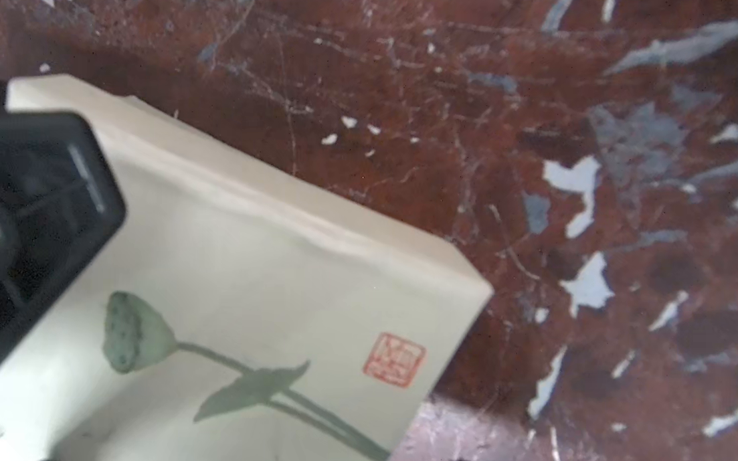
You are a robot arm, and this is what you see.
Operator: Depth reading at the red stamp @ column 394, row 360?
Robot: Around 8.5 cm.
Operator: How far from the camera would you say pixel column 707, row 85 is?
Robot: Maybe 11.3 cm.
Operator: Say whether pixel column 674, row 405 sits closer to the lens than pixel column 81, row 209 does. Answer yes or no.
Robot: No
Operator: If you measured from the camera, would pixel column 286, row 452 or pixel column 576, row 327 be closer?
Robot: Looks like pixel column 286, row 452.
